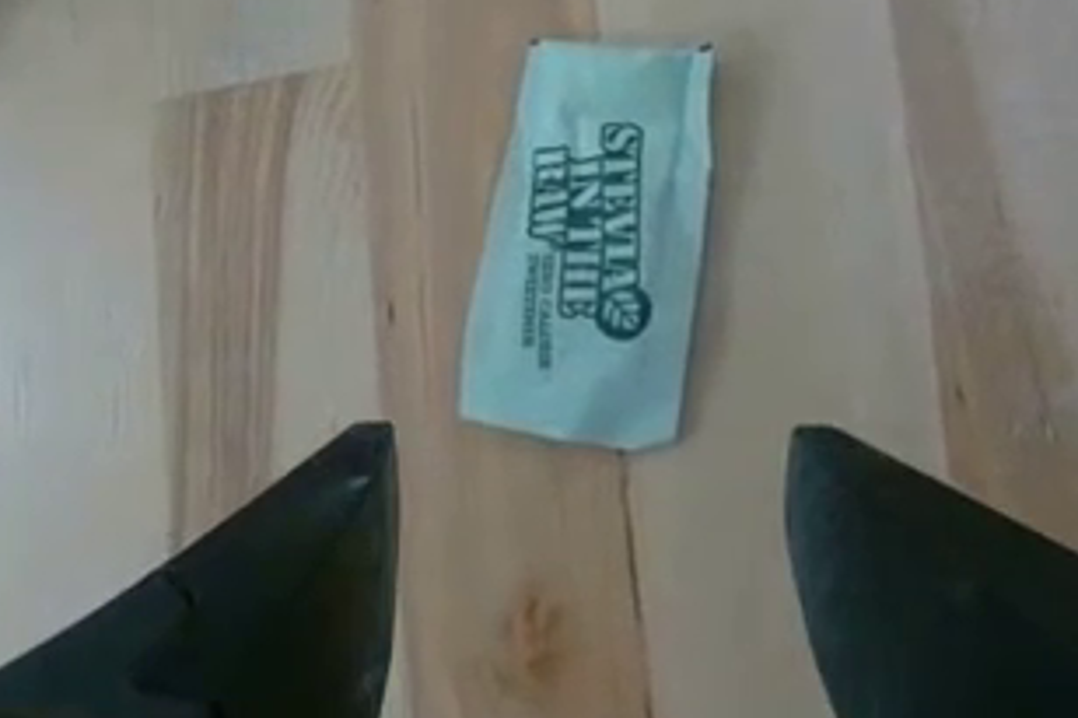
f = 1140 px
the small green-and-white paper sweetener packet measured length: 0.061 m
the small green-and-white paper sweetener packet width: 0.034 m
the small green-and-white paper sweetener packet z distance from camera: 0.175 m
